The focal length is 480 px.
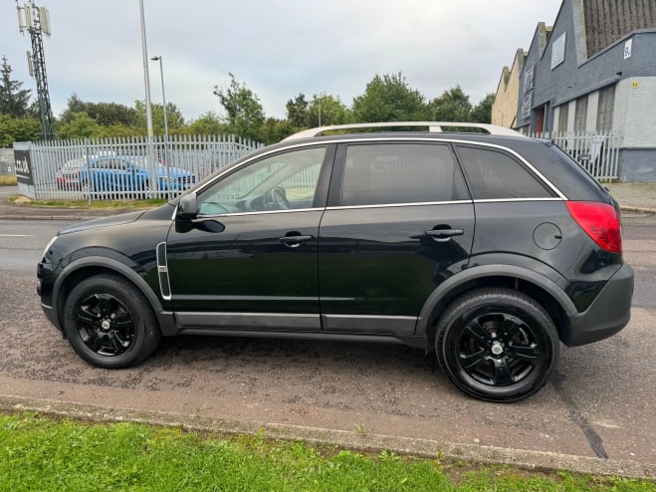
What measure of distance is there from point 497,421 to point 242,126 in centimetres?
3878

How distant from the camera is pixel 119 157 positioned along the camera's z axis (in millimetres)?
16882

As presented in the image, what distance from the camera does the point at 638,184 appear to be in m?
16.5

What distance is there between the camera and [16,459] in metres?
2.46

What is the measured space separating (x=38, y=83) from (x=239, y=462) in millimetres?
29891

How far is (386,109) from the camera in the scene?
51.0m

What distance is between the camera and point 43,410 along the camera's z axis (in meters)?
2.99

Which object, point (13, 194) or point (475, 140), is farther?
point (13, 194)

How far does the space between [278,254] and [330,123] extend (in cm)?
6484

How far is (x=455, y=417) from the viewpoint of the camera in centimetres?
304

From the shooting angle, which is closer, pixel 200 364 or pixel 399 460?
pixel 399 460

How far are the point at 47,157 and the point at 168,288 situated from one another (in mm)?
17724

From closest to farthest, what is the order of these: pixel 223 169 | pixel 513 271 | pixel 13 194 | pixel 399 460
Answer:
1. pixel 399 460
2. pixel 513 271
3. pixel 223 169
4. pixel 13 194

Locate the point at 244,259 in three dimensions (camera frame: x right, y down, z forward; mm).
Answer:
(-591, 95, 3407)

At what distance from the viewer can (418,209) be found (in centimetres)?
321

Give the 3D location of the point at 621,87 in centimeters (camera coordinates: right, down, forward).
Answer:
(1056, -571, 1726)

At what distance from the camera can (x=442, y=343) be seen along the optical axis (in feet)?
10.4

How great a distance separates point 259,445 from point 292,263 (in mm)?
1202

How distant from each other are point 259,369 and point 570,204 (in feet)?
8.32

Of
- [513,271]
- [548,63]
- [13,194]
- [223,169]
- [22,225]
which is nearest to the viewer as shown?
[513,271]

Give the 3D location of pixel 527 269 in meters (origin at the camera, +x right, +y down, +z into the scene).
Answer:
(1.26, 0.15, 3.03)

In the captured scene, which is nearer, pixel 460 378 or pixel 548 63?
pixel 460 378

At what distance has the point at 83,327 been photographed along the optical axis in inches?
149
